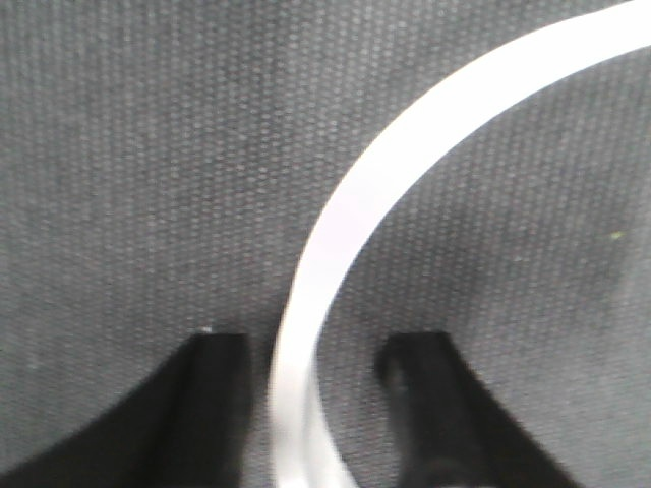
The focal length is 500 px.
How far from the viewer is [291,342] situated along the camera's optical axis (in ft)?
0.35

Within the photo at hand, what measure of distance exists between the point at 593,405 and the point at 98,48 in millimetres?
133

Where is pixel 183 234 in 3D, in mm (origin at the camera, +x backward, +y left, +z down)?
(-105, 28, 3)

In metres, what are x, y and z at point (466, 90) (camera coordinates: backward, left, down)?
(-0.094, -0.028, -0.025)

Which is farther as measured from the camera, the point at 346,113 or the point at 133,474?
the point at 346,113

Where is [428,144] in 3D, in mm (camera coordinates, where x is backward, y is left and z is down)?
(-97, -22, -15)

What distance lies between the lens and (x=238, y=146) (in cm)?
10.0

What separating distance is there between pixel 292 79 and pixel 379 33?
0.02m

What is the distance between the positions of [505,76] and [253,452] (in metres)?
0.10

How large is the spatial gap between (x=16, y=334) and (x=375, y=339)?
0.273 feet

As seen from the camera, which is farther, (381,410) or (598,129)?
(381,410)

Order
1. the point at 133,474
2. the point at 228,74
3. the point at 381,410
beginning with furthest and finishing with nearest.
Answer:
the point at 381,410, the point at 228,74, the point at 133,474

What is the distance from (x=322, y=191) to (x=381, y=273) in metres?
0.02

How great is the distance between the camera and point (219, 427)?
0.08 meters

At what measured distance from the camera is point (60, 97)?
10.1 cm

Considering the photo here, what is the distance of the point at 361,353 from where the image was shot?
0.388ft

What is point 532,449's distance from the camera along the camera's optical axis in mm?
71

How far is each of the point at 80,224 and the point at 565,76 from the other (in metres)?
0.10

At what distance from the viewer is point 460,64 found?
10.1 cm

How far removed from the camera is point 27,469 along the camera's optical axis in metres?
0.06

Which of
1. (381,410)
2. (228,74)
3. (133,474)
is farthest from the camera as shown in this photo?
(381,410)

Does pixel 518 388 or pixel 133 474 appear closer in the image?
pixel 133 474

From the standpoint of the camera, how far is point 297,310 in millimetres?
105
